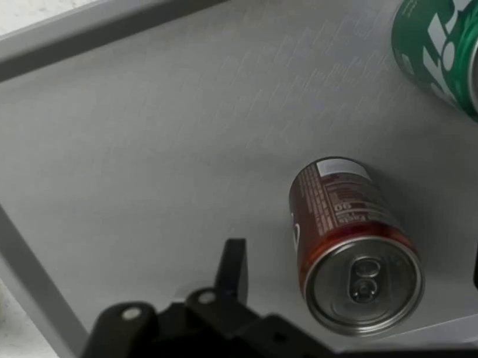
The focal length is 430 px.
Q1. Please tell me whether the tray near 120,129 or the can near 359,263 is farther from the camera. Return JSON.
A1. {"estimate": "tray"}

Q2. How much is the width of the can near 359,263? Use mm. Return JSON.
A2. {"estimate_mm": 53}

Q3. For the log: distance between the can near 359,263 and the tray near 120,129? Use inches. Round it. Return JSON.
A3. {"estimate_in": 7}

